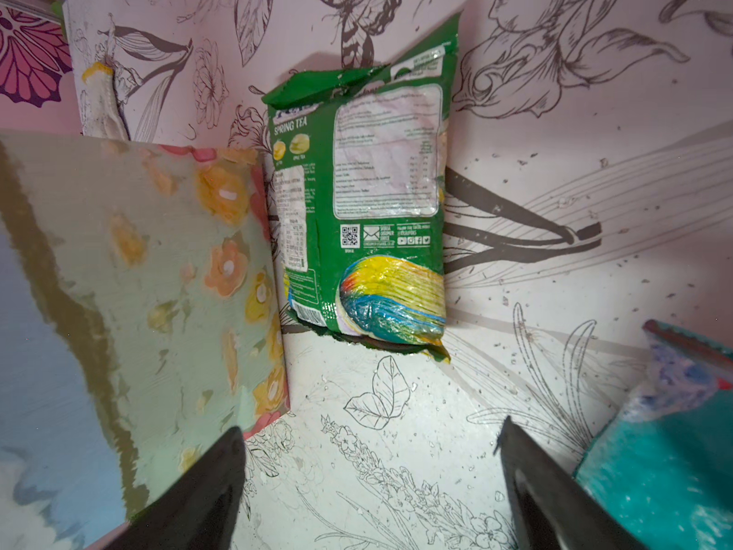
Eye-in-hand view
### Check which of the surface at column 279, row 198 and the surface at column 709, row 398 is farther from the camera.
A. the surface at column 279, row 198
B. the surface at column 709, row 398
A

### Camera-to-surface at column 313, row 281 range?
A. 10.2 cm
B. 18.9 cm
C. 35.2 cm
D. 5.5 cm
B

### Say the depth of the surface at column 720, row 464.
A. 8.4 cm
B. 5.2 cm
A

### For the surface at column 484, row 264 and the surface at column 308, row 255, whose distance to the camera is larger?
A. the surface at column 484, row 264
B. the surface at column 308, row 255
B

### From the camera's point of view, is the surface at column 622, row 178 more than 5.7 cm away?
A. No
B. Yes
B

